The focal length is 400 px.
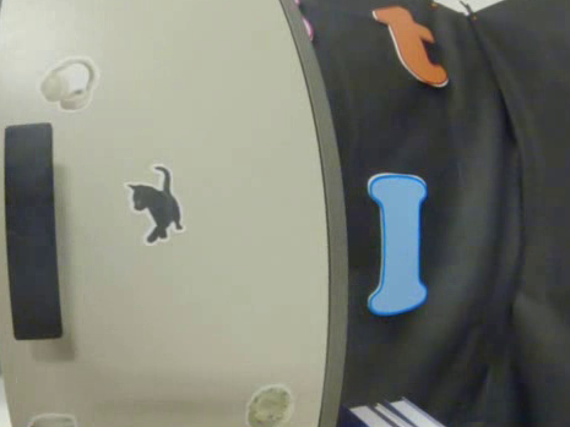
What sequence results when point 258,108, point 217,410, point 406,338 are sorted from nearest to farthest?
point 217,410 → point 258,108 → point 406,338

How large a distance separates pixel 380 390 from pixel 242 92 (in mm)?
745

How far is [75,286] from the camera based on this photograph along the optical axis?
0.25m

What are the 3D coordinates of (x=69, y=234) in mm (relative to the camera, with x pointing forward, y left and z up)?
(251, 153, -14)

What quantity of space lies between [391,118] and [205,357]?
0.71 m

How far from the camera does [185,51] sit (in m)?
0.31

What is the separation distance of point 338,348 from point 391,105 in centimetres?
66.5

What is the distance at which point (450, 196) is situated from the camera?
854 mm

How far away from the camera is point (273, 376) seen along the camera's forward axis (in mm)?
296

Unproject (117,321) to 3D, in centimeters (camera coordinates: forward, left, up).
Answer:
(25.5, 12.0, -8.8)

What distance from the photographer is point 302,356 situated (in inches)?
12.13

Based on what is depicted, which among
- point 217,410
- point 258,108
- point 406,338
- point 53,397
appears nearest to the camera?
point 53,397

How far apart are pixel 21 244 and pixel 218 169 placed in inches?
6.23

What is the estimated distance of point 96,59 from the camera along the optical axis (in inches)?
10.97

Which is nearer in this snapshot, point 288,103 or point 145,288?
point 145,288

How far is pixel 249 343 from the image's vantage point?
0.29 metres

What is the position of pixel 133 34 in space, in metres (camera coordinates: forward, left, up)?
(0.293, 0.111, 0.182)

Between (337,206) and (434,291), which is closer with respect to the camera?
(337,206)

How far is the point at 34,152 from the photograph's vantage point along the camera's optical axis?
214 mm

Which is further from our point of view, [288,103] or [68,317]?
[288,103]

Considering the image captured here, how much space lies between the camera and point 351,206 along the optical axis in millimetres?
762

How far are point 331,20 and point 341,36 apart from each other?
49 mm

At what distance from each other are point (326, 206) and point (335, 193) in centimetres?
1.5
